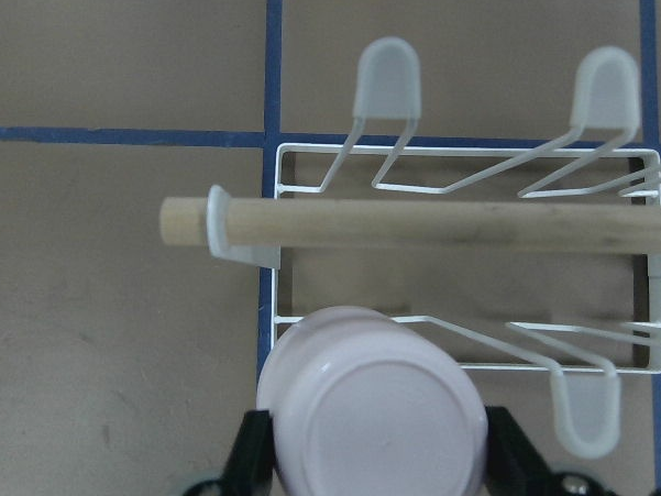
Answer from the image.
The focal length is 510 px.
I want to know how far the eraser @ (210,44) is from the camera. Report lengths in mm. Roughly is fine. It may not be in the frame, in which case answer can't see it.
can't see it
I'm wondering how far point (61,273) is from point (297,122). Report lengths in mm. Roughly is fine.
Approximately 171 millimetres.
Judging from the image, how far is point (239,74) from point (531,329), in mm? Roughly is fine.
The distance is about 238 millimetres.
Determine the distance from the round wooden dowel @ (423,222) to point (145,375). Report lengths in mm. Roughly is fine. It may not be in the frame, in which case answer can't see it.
Looks like 233 millimetres.
